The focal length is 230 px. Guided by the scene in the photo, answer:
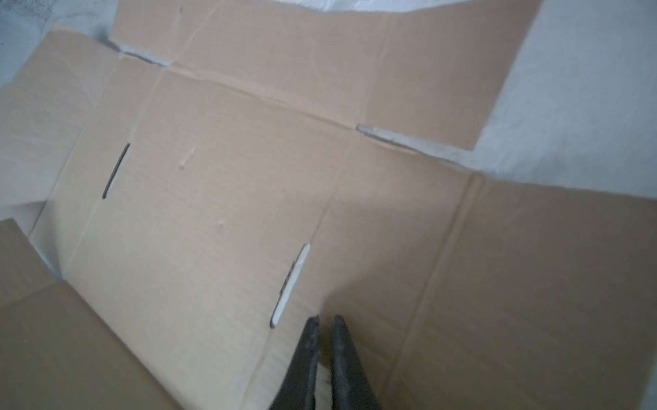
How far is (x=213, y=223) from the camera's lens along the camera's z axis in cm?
12.2

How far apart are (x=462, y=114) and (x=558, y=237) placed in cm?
5.4

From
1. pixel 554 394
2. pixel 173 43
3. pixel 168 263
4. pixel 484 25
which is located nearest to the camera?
pixel 554 394

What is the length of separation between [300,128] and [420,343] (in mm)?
100

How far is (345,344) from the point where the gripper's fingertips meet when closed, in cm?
2.0

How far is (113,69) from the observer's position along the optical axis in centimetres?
16.8

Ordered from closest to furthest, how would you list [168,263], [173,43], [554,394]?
[554,394]
[168,263]
[173,43]

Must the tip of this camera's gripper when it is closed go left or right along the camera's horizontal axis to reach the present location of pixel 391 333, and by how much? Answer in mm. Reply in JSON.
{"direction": "right", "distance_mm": 27}

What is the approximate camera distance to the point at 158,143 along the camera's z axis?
143mm

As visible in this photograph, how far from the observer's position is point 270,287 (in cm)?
10.7

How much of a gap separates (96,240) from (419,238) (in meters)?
0.191

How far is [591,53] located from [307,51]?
11.8 cm

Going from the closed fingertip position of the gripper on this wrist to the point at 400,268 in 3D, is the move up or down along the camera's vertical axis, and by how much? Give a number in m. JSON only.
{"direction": "up", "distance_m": 0.026}

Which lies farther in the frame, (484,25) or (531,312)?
(484,25)

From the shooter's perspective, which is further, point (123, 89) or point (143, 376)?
point (123, 89)

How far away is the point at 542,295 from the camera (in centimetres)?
7.7

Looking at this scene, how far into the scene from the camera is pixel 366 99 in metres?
0.108

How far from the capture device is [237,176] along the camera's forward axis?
0.122 m

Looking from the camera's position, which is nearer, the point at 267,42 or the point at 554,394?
the point at 554,394

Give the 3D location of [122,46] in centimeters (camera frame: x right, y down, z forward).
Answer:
(-15.3, -11.0, 17.4)

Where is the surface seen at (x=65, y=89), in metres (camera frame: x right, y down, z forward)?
(-0.205, -0.084, 0.183)

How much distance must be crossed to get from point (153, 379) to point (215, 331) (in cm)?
4.7

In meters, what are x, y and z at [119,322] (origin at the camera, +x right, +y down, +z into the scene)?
(-0.118, 0.065, 0.133)

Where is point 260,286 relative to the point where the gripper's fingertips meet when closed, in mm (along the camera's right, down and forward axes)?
(-29, -14, 14)

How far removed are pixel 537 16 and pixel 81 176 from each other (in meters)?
0.272

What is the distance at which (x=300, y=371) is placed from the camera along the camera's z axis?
0.218ft

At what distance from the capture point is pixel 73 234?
0.509 ft
